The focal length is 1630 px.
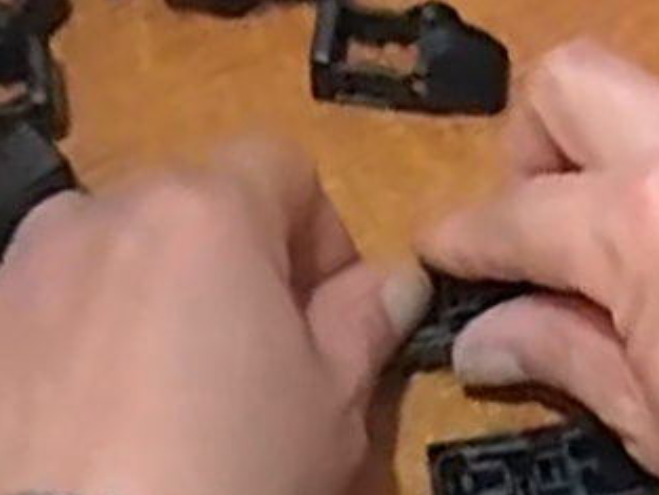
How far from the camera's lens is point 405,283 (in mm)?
363

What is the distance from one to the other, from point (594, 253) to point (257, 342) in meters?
0.067

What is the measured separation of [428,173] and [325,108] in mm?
32

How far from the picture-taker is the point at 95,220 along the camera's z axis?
0.325 meters

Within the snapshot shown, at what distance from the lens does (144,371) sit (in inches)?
11.63

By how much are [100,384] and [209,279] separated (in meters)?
0.029

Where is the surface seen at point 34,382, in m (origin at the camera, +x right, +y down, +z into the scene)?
(-0.054, 0.025, 0.304)

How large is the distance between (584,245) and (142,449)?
94 millimetres

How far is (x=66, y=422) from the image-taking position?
29.2 cm

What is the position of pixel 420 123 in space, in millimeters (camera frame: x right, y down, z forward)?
(23, -31, 416)

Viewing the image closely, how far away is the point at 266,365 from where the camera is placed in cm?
30.2

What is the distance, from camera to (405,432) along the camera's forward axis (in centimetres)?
37.7

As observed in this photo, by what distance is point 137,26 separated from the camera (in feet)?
1.424

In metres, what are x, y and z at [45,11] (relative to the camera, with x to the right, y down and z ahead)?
(-0.073, -0.060, 0.433)

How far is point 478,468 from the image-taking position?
0.355 meters

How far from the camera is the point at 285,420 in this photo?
30.1cm

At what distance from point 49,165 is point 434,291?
0.097 m

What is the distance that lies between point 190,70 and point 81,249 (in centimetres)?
11.6
